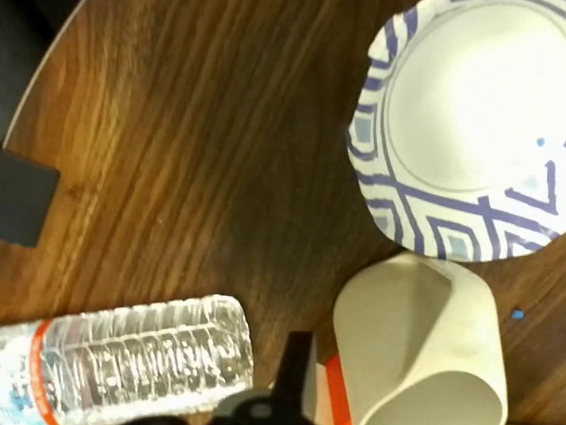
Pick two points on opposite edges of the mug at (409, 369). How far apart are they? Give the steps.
Real size ≈ 9.0 cm
Edge pixels: (341, 369), (504, 369)
Apparent size = 504 - 341 = 163 px
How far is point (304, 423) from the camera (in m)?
0.112
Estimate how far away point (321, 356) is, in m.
0.398
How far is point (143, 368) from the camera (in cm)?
31.4
